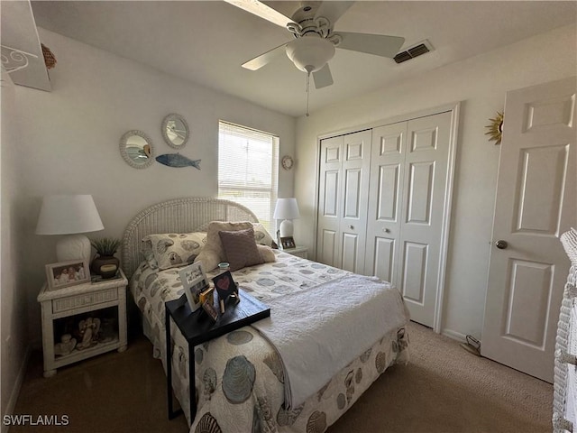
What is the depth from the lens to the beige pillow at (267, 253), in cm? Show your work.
Edges: (256, 245), (275, 261)
Actual size across the view ≈ 24.1 cm
Size in pixels = √((275 - 256)² + (261 - 245)²) = 25 px
Focal length ≈ 240 px
Distance = focal length · actual size / size in pixels = 240 · 24.1 / 25 = 231.4 cm
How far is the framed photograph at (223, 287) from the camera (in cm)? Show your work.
Edges: (217, 275), (228, 298)
Actual size across the view ≈ 13.6 cm
Size in pixels = √((228 - 217)² + (298 - 275)²) = 25 px
Distance = focal length · actual size / size in pixels = 240 · 13.6 / 25 = 130.6 cm
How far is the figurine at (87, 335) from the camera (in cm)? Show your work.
Edges: (90, 317), (87, 348)
Actual size across the view ≈ 24.3 cm
Size in pixels = √((90 - 87)² + (348 - 317)²) = 31 px
Distance = focal length · actual size / size in pixels = 240 · 24.3 / 31 = 188.1 cm
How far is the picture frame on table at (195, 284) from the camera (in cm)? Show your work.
Edges: (185, 266), (198, 308)
Actual size across the view ≈ 22.1 cm
Size in pixels = √((198 - 185)² + (308 - 266)²) = 44 px
Distance = focal length · actual size / size in pixels = 240 · 22.1 / 44 = 120.5 cm
